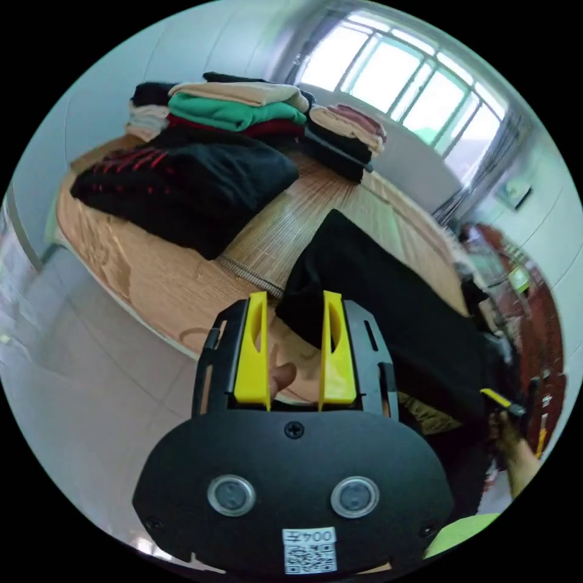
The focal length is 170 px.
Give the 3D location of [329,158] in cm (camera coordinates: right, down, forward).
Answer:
(16.6, -67.4, 66.3)

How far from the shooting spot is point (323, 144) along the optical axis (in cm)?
60.9

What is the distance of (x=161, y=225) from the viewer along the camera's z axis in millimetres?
160

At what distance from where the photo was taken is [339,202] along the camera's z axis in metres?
0.473

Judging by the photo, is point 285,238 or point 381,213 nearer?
point 285,238

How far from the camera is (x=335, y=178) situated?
617 mm

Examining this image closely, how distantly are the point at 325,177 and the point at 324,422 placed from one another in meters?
0.738

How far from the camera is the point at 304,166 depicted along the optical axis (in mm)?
562

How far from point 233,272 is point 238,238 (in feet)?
0.207

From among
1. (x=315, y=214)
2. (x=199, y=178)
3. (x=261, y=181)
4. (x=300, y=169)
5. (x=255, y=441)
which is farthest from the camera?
(x=300, y=169)

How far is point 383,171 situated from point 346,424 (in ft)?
9.519

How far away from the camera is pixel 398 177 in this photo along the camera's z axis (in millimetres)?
1872

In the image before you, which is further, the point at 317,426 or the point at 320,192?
the point at 320,192

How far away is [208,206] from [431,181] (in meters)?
3.115

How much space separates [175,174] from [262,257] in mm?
154

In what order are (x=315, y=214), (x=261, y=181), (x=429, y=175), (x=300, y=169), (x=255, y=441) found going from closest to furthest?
(x=255, y=441)
(x=261, y=181)
(x=315, y=214)
(x=300, y=169)
(x=429, y=175)

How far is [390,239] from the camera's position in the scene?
1.594 feet

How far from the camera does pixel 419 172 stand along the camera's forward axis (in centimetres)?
169.2

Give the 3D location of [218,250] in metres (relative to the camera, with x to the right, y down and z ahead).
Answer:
(-0.093, -0.058, 0.193)

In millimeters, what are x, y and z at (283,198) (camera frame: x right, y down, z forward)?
(-27, -226, 353)

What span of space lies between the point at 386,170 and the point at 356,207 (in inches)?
91.26

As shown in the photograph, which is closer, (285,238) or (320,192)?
(285,238)

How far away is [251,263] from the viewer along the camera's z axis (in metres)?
0.224
